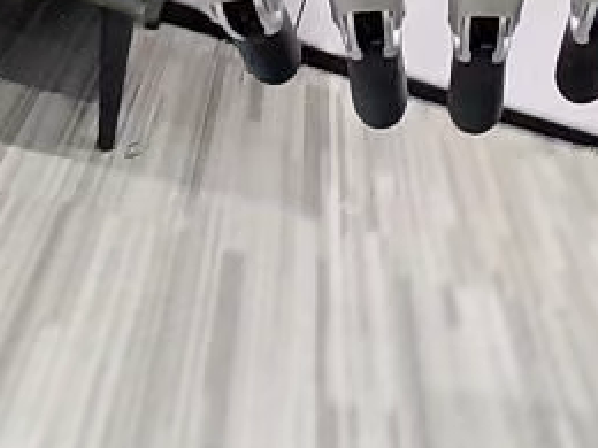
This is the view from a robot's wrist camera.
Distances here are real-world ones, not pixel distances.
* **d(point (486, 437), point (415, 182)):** 43.3 centimeters.
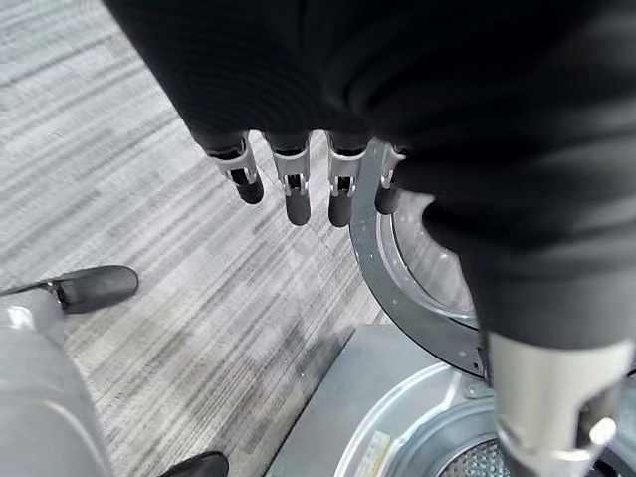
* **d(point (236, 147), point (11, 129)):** 55.3 centimeters.
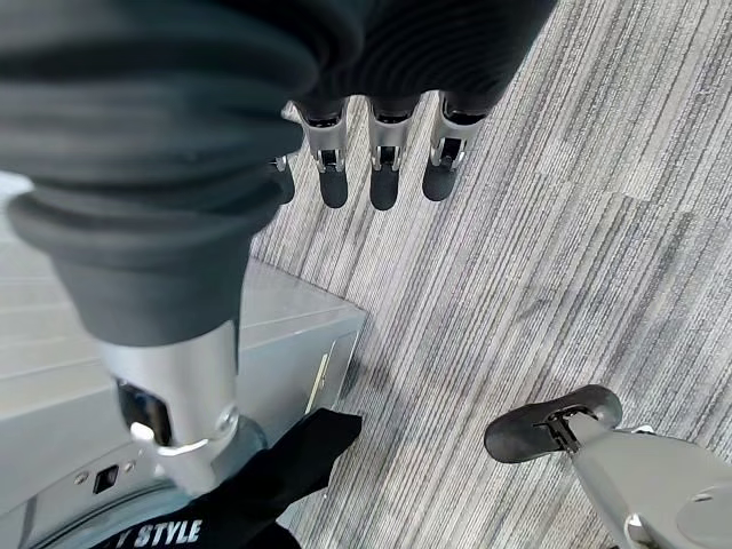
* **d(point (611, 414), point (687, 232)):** 24.3 centimeters.
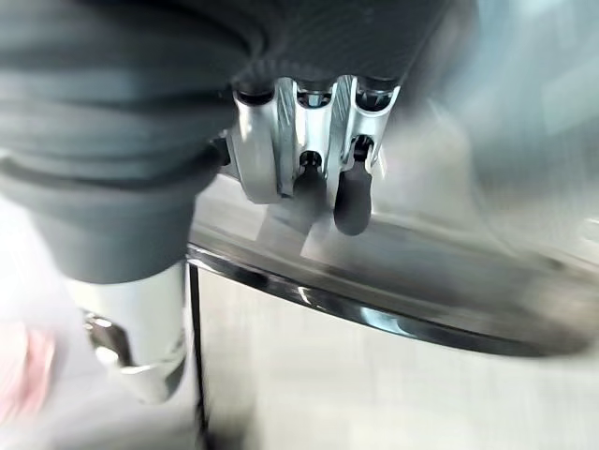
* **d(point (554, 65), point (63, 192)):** 17.5 centimeters.
